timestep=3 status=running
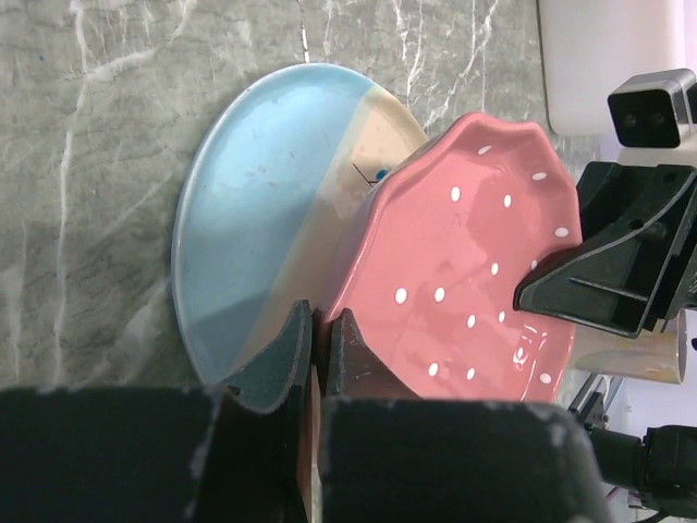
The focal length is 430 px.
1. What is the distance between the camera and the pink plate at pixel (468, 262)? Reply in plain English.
The estimated depth of the pink plate at pixel (468, 262) from the camera is 20.1 cm.
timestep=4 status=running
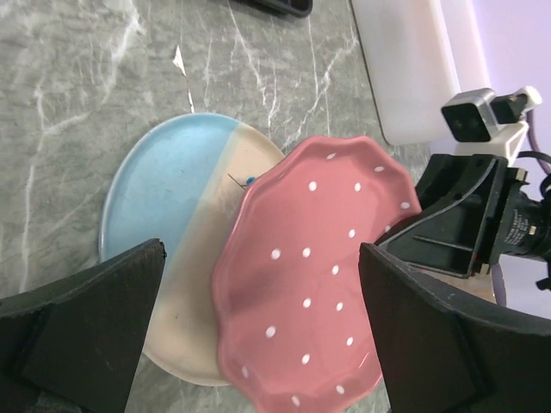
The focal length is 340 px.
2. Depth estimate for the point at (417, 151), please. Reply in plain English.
The distance between the lens and the point at (417, 151) is 66.0 cm.
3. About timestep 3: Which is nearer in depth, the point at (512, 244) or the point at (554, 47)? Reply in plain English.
Between the point at (512, 244) and the point at (554, 47), the one that comes first in depth is the point at (512, 244).
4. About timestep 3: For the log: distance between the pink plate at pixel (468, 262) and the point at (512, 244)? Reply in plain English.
In the real scene, the pink plate at pixel (468, 262) and the point at (512, 244) are separated by 3.6 cm, point to point.
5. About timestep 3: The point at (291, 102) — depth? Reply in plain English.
The camera is separated from the point at (291, 102) by 20.5 cm.
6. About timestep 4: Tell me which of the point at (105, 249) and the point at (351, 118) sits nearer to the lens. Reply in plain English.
Between the point at (105, 249) and the point at (351, 118), the one closer to the camera is the point at (105, 249).
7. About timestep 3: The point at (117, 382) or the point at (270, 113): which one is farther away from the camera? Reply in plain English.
Checking the point at (117, 382) against the point at (270, 113), the farther from the camera turns out to be the point at (270, 113).
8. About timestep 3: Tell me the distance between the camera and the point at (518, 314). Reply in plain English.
The point at (518, 314) is at a depth of 23.5 cm.
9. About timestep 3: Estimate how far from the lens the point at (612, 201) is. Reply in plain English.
The point at (612, 201) appears at a camera distance of 27.0 cm.
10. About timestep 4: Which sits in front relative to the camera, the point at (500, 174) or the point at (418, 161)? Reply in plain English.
In the depth comparison of the point at (500, 174) and the point at (418, 161), the closer one is the point at (500, 174).
